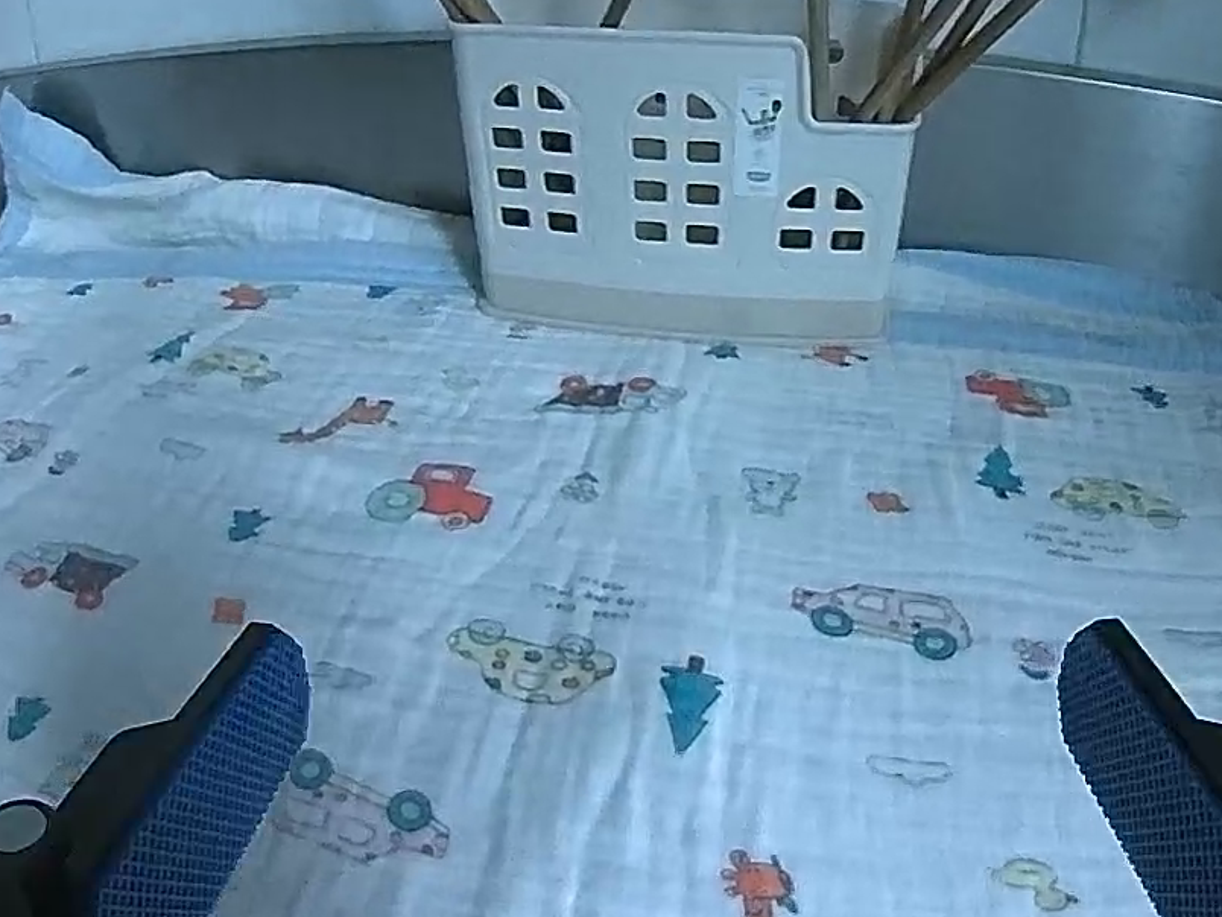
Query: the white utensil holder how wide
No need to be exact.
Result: 19 centimetres
